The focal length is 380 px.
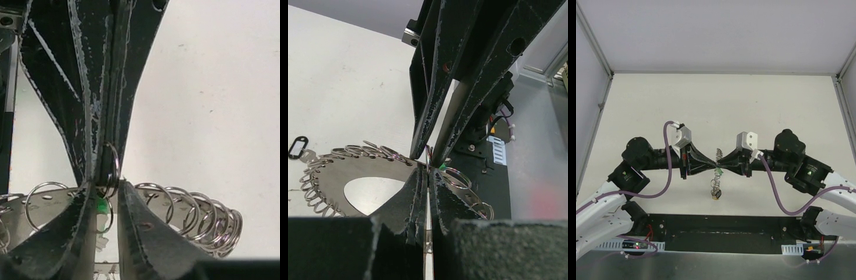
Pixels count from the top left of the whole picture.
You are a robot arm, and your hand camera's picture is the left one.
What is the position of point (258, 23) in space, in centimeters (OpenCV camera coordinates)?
(20.2, -19.9, 66.1)

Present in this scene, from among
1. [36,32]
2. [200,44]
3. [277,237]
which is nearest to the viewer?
[36,32]

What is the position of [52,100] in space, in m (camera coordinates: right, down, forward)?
(-0.043, -0.019, 0.179)

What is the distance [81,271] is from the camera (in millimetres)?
85

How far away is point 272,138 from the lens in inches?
20.70

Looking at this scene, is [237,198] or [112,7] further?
[237,198]

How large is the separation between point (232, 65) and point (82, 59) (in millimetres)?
482

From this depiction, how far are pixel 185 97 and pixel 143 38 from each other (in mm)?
394

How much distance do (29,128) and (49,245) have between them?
16.26 inches

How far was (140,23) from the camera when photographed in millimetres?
153

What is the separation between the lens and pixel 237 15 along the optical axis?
665mm

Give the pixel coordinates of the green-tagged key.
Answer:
(100, 205)

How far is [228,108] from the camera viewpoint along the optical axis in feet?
1.783

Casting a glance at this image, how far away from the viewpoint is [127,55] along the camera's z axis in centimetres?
15.5

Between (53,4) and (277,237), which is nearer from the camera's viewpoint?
(53,4)

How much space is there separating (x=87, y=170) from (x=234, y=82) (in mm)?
458

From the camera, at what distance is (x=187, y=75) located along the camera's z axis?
1.865 ft

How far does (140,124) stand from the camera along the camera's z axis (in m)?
0.505
